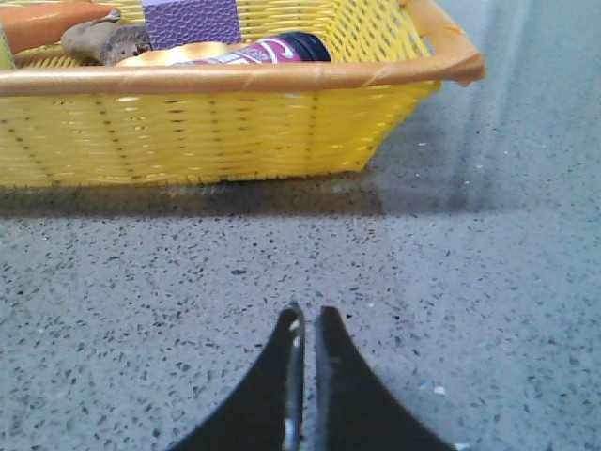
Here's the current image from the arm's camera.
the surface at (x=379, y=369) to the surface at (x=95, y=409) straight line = 3.5 in
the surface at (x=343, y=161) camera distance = 8.3 in
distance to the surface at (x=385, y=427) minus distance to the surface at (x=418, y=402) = -3.0 in
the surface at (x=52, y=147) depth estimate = 7.7 in
